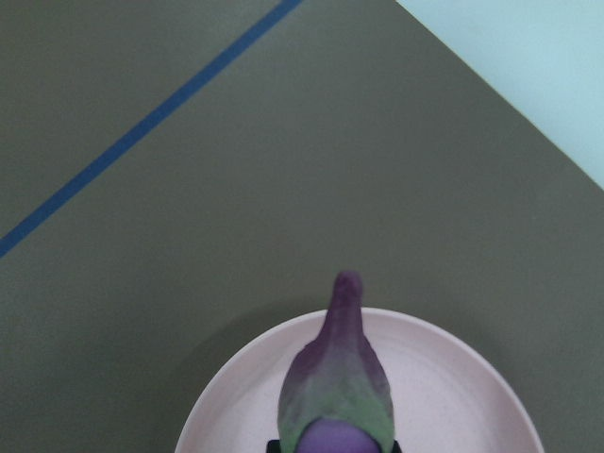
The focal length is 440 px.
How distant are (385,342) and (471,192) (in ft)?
0.365

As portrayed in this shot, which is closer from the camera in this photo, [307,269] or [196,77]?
[307,269]

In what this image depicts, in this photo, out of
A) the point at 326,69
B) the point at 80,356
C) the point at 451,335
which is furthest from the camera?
the point at 326,69

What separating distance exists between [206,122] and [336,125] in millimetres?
89

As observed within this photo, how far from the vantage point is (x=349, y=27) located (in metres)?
0.311

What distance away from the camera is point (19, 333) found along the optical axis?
0.909 feet

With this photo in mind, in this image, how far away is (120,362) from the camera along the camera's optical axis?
27.0 cm

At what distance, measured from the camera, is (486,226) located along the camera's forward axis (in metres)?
0.277

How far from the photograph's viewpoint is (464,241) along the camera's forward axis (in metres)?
0.276

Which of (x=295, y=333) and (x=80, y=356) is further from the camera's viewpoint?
(x=80, y=356)

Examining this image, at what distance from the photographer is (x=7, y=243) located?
289 millimetres

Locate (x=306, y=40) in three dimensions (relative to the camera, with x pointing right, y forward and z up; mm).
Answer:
(3, 311, 134)

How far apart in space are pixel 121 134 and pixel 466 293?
0.252 metres

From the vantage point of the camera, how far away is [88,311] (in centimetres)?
27.7

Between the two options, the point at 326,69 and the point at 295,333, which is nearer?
the point at 295,333

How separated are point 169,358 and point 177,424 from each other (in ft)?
0.127

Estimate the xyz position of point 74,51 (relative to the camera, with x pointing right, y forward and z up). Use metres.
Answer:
(-0.166, 0.318, 0.129)

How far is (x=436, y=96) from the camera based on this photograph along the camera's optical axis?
29.7cm

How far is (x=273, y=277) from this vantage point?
0.276m

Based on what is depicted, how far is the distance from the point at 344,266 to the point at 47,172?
211mm

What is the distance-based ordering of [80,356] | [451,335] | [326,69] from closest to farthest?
[451,335], [80,356], [326,69]

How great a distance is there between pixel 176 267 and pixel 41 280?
8.8cm

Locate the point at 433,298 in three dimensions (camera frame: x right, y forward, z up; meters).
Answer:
(0.081, 0.269, -0.043)
